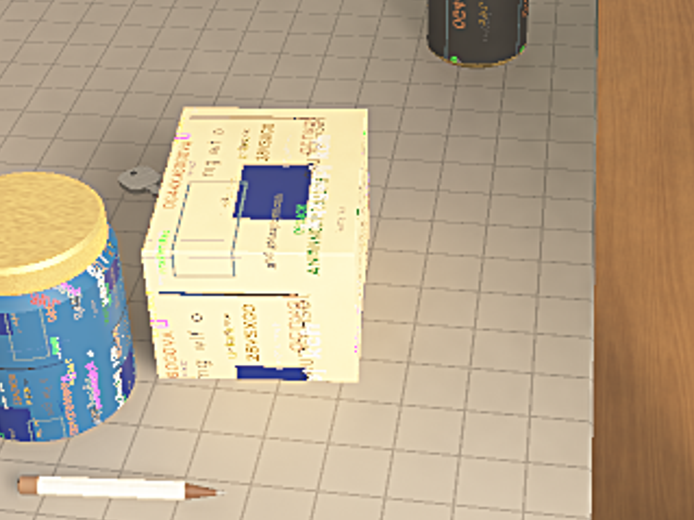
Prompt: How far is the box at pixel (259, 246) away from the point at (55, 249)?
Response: Just about 9.4cm.

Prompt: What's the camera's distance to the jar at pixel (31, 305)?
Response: About 59.4cm from the camera.

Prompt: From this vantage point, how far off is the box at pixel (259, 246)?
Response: Its depth is about 63.5cm.

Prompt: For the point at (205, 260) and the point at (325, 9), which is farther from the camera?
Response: That's the point at (325, 9).

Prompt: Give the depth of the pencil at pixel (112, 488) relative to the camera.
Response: I'd estimate 61.3cm.

